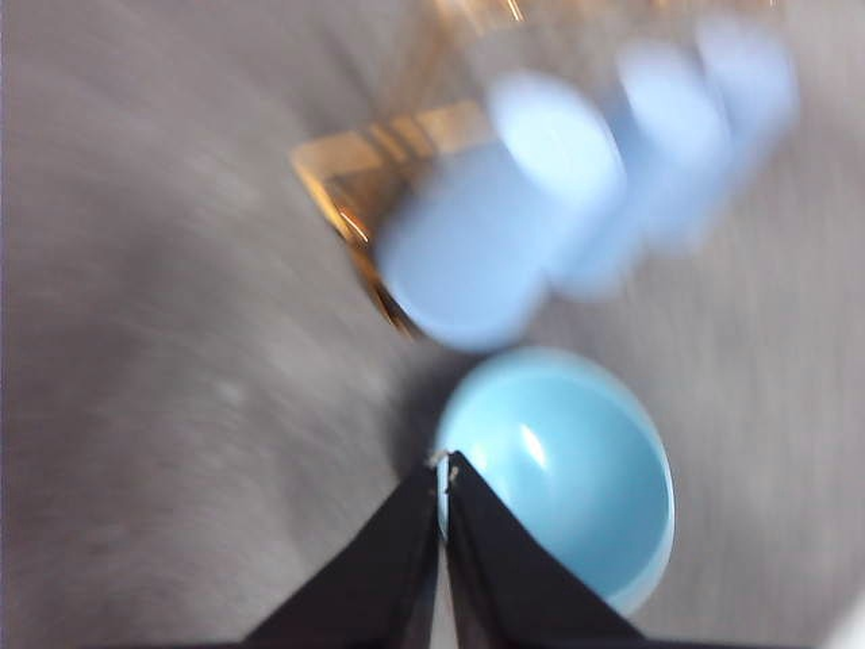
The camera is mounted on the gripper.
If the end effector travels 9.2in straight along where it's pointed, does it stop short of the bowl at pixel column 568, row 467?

nope

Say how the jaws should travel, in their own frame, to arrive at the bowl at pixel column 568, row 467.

6.8cm to the right, 12.0cm down, 18.3cm forward

